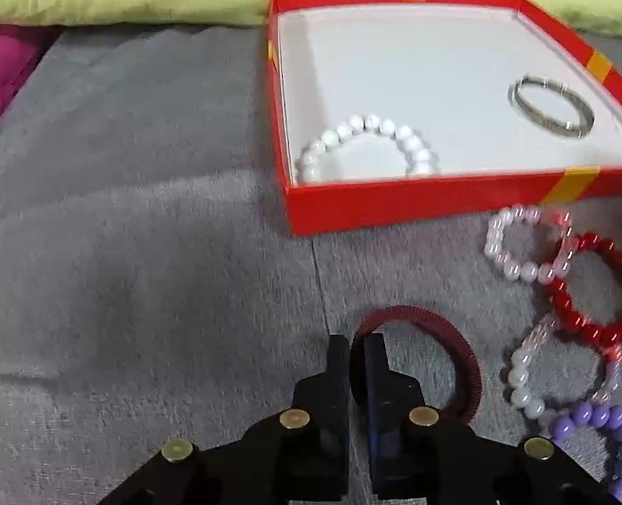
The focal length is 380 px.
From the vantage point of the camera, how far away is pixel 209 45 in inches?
11.46

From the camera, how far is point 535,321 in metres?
0.134

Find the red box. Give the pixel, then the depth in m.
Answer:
[471, 191], 0.149 m

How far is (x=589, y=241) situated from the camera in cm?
14.5

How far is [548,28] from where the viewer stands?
0.262 metres

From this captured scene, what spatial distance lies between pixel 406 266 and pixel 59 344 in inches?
6.58

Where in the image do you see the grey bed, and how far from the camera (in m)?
[106,257], 0.171 m

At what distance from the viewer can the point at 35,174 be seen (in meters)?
0.216

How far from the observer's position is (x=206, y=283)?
160mm

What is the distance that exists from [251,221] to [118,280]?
0.072 meters

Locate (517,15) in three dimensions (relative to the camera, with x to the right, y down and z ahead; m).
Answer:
(0.216, -0.259, 0.297)

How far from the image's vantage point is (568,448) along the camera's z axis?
0.102m

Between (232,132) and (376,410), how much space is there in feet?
0.604

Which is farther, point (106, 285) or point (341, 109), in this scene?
point (341, 109)

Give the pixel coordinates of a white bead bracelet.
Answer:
(371, 145)

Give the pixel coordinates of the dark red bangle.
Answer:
[451,345]

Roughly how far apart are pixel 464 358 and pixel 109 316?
0.153 meters

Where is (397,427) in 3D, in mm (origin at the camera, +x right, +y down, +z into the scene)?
(19, 40, 77)

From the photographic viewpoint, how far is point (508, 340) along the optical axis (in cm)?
13.2

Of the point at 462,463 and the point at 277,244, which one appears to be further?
the point at 277,244
